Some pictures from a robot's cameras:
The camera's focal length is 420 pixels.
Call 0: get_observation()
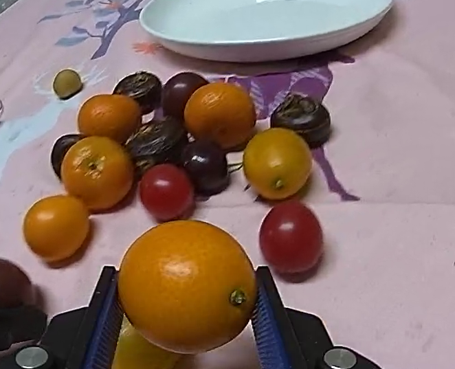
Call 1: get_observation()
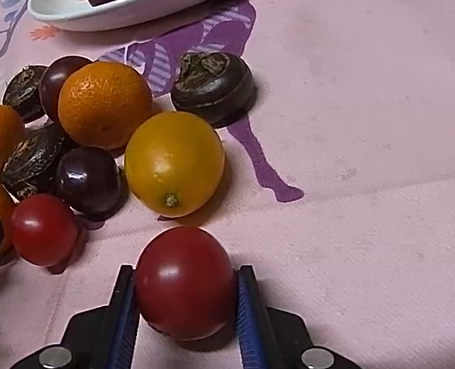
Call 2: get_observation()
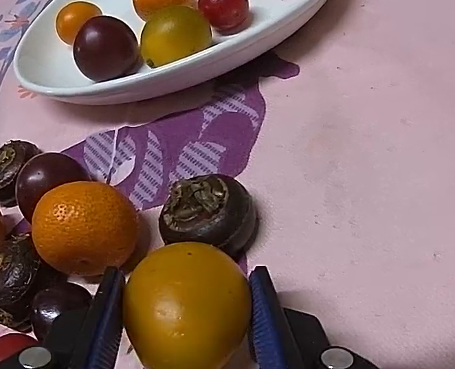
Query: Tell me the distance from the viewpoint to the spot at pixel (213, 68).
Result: ~20.1 cm
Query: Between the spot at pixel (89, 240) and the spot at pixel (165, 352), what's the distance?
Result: ~6.7 cm
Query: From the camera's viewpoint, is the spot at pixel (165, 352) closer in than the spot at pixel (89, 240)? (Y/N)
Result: Y
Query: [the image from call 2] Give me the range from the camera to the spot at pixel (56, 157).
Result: ~18.7 cm
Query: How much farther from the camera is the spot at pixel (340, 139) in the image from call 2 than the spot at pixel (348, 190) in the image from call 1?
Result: 3.3 cm
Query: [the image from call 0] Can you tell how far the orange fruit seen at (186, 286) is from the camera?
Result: ~10.3 cm
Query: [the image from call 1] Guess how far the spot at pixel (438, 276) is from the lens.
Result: ~11.2 cm
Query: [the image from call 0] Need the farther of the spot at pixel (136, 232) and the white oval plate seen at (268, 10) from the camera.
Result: the white oval plate seen at (268, 10)
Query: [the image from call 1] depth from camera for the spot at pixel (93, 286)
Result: ~15.4 cm
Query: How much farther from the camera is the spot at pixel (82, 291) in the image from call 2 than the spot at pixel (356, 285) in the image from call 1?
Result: 3.0 cm
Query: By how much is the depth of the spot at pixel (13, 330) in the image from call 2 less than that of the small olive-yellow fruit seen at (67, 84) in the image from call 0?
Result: 19.9 cm
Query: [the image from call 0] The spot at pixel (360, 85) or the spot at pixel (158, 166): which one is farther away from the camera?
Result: the spot at pixel (360, 85)
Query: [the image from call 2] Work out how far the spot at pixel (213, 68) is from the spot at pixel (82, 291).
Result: ~12.0 cm
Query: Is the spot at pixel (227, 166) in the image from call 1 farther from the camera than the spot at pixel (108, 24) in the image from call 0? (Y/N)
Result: N
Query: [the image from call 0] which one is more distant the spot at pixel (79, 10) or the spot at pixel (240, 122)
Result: the spot at pixel (79, 10)
